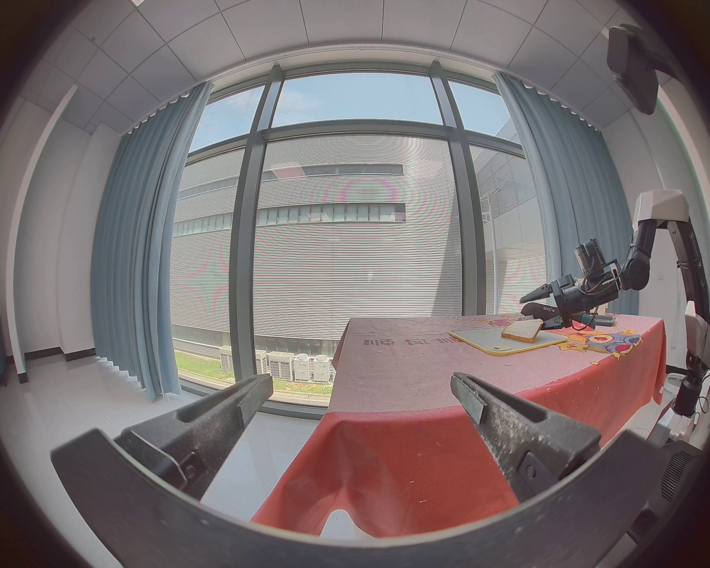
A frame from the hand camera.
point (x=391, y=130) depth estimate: 114.7 cm
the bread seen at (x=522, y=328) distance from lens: 38.0 cm
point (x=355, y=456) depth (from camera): 14.1 cm
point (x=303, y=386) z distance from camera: 120.4 cm
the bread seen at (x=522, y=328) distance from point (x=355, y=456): 48.9 cm
